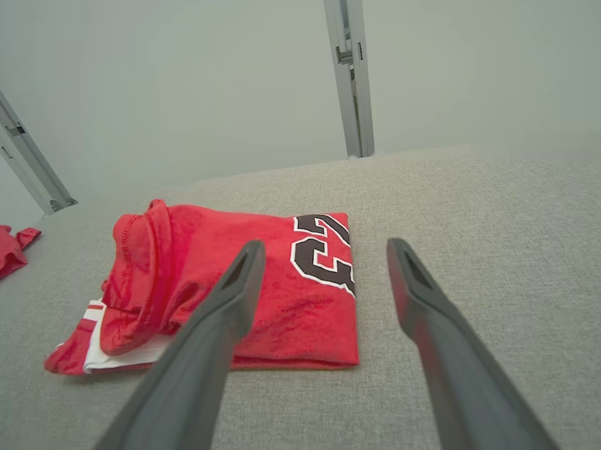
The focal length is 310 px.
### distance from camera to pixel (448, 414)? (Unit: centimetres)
6.0 centimetres.

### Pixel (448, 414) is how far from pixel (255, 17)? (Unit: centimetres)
81.8 centimetres.

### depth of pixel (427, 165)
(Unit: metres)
0.400 metres.

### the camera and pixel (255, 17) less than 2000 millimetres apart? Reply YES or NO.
YES.

